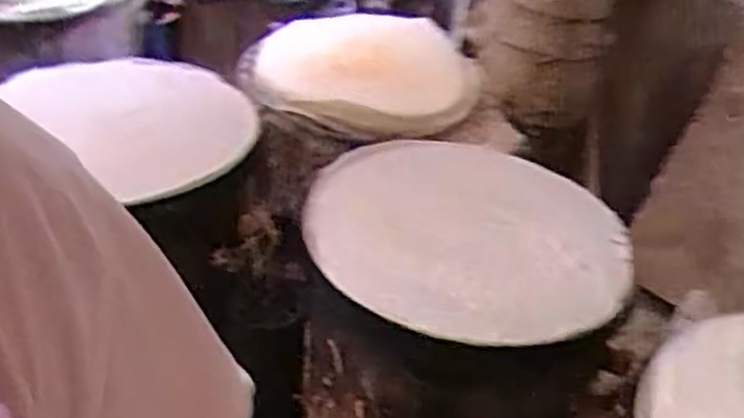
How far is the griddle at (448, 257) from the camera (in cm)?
91.4
